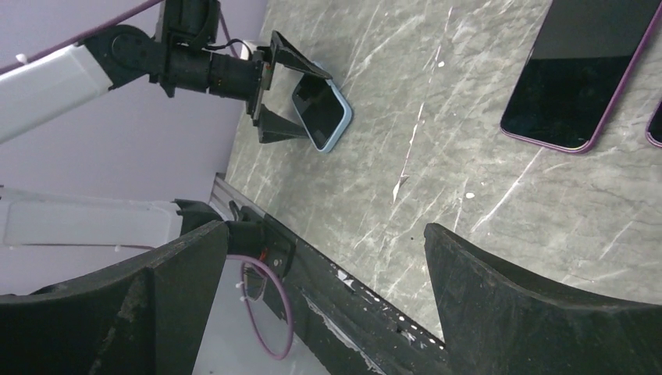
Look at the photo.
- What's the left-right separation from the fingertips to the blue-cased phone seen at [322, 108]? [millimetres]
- left: 16 millimetres
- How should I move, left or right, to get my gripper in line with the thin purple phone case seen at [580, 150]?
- right
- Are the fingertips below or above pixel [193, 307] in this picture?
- above
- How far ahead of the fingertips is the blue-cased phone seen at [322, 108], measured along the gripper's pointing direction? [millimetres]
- 314 millimetres
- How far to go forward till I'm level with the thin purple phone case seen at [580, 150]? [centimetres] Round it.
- 9 centimetres
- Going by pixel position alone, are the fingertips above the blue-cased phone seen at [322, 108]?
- no
